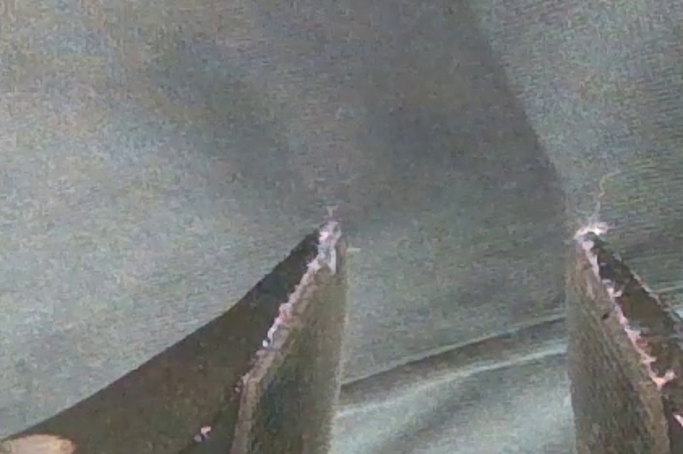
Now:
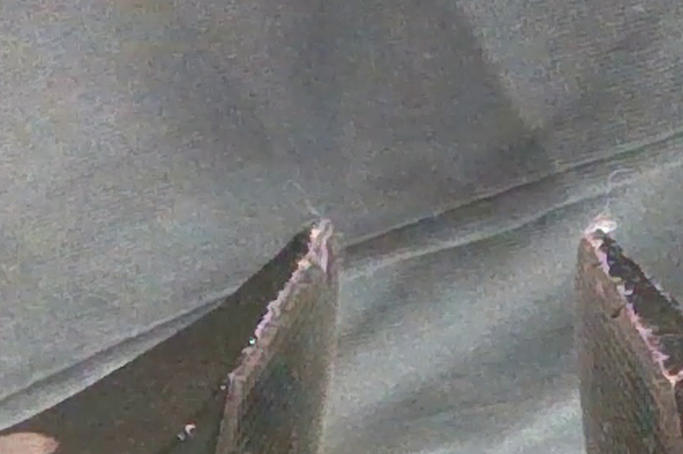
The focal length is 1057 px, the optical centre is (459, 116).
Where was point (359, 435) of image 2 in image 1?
out of view
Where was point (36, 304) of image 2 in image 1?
hidden
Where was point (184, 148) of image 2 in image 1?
[270, 261]
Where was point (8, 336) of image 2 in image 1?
hidden
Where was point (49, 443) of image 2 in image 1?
on the gripper
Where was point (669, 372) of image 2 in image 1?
on the gripper
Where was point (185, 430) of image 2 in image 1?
on the gripper
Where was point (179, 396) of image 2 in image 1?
on the gripper
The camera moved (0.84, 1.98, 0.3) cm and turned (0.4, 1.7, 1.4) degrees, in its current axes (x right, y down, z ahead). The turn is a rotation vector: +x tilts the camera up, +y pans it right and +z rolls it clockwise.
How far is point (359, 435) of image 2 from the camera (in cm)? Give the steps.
In image 1: out of view, so can't triangulate
Estimated depth ~ 20.2 cm
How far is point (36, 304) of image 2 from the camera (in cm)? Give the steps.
In image 1: hidden, so can't triangulate
Estimated depth ~ 18.0 cm
